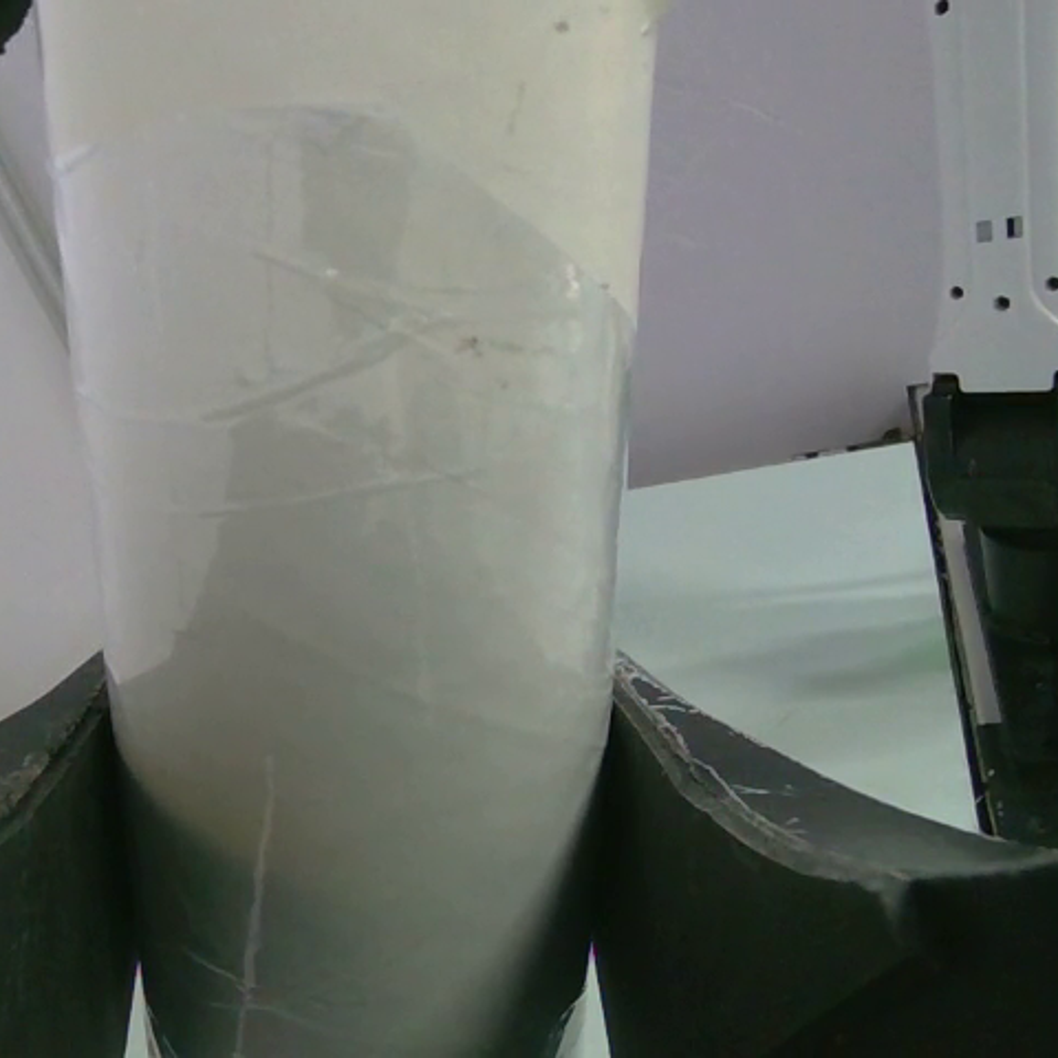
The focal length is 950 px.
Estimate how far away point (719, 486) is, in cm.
72.6
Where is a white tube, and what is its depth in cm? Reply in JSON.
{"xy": [349, 181], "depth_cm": 7.4}
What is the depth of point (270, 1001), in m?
0.10
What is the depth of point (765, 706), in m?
0.51
